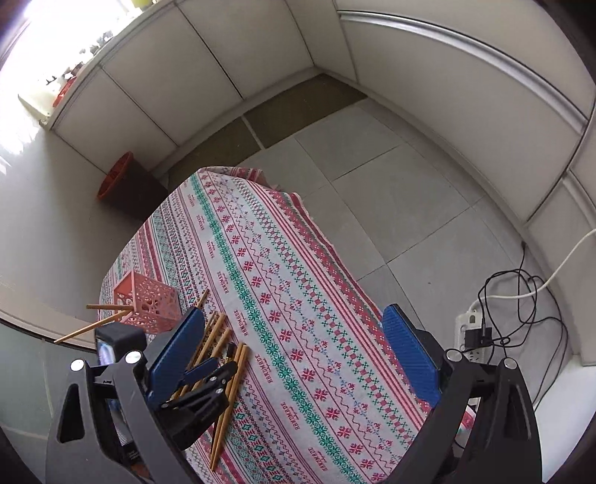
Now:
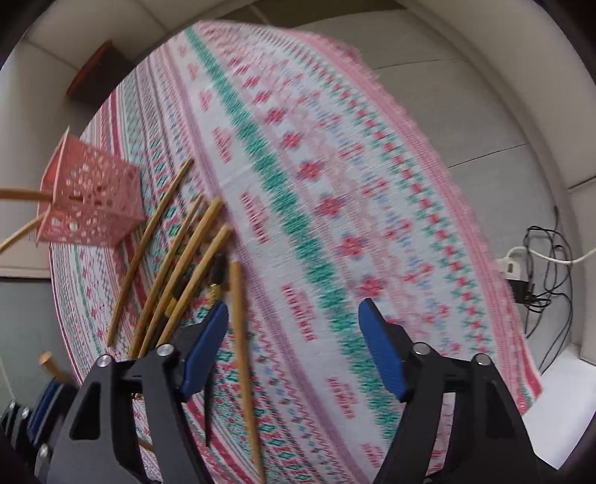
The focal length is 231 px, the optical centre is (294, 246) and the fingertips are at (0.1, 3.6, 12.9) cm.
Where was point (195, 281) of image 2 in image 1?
[213, 356]
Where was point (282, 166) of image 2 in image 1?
[253, 296]
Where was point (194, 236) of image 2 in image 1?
[212, 332]
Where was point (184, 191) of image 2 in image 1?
[205, 307]
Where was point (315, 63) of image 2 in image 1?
[269, 223]
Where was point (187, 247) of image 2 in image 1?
[208, 337]
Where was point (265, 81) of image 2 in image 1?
[242, 240]
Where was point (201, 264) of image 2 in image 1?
[216, 347]
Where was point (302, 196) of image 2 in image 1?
[263, 313]
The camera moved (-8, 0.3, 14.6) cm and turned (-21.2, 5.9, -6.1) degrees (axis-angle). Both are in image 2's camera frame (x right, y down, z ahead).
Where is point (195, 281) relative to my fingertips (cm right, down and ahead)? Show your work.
Match in image 1: (213, 356)
Lens distortion: too large to triangulate
Estimated depth: about 15.5 cm
Right of the camera: about -7.2 cm
Down from the camera: about 2.5 cm
From the fingertips = (right, down, depth) - fingertips = (-7.2, 2.5, 15.5) - (0.1, 3.6, 12.9) = (-7.3, -1.1, 2.6) cm
Between the fingers? no
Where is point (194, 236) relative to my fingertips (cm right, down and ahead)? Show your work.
Match in image 1: (212, 332)
Lens distortion: small
With the camera's turn undone = (212, 332) rotated by (21.2, -5.9, 6.1) degrees = (186, 234)
Disparity in x = 186 - 194 = -8 px, too small to triangulate
Estimated depth: about 15.9 cm
Right of the camera: about -7.4 cm
Down from the camera: about -0.7 cm
From the fingertips = (right, down, depth) - fingertips = (-7.4, -0.7, 15.9) - (0.1, 3.6, 12.9) = (-7.5, -4.3, 3.0) cm
Between the fingers? no
